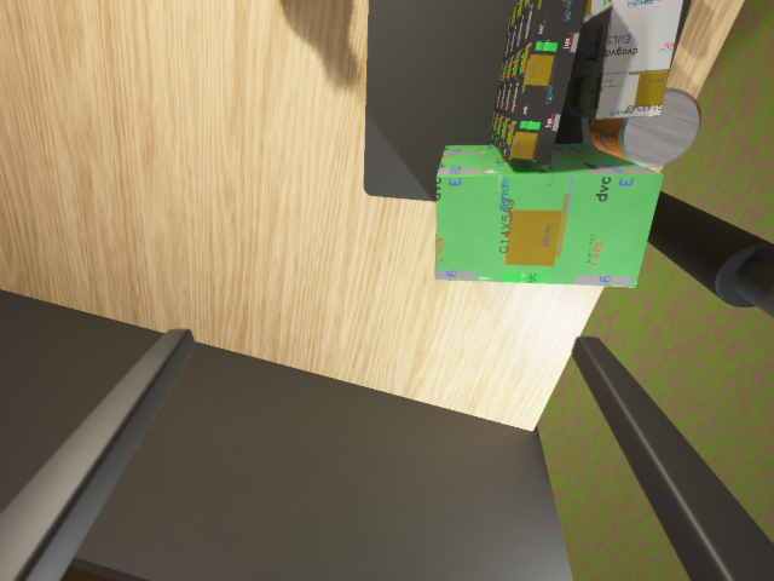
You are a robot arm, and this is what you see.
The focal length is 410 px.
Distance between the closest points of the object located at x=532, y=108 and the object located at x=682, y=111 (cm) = 8.4
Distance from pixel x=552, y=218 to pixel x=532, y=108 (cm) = 8.7
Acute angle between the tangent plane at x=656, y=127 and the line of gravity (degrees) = 90
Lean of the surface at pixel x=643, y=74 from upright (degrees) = 90
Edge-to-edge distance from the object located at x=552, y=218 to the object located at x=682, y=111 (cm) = 1.0
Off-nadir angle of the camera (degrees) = 27
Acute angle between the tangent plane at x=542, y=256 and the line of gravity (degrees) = 90
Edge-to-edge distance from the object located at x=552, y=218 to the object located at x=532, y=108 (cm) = 0.7
